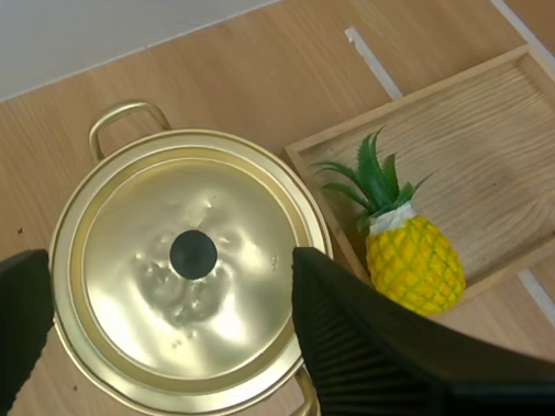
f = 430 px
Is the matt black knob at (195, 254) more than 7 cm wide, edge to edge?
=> No
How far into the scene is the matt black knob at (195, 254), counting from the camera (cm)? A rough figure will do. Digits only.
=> 25
